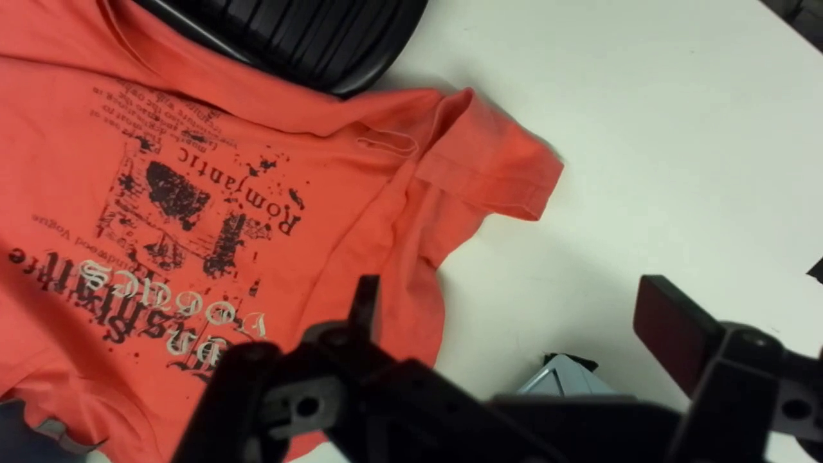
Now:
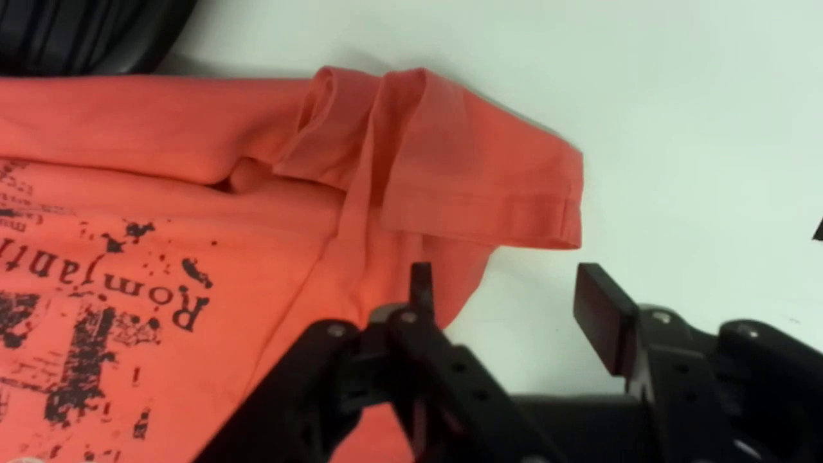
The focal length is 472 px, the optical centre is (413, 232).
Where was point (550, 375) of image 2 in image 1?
[572, 324]
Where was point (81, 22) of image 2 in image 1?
[326, 47]
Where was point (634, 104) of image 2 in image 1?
[680, 150]
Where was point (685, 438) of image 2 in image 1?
on the gripper
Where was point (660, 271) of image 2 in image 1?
[672, 272]
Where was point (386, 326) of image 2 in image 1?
on the gripper
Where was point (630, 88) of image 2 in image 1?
[680, 138]
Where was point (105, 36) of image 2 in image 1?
[337, 57]
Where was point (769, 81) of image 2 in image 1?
[796, 150]
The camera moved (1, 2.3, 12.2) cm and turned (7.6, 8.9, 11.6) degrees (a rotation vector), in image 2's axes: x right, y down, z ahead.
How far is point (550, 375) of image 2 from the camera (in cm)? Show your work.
In image 1: (572, 324)
Lens distortion: small
With the camera's turn undone = (572, 324) rotated by (-7.6, -8.9, -11.6) degrees = (519, 359)
Shift in x = 519 - 550 = -31 px
Pixels from centre = 519 - 413 = 106 px
Depth = (focal length · move right - pixels from centre · move ahead) / shift = (472 · 1 - 106 · 12.2) / (-31) = (472 - 1293.2) / (-31) = -821.2 / (-31) = 26.5 cm
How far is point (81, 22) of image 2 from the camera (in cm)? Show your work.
In image 1: (326, 47)
Lens distortion: small
With the camera's turn undone = (326, 47) rotated by (-7.6, -8.9, -11.6) degrees = (223, 137)
Shift in x = 223 - 81 = 142 px
Pixels from centre = 223 - 413 = -190 px
Depth = (focal length · move right - pixels from centre · move ahead) / shift = (472 · 1 - (-190) · 12.2) / 142 = (472 - (-2318)) / 142 = 2790 / 142 = 19.6 cm
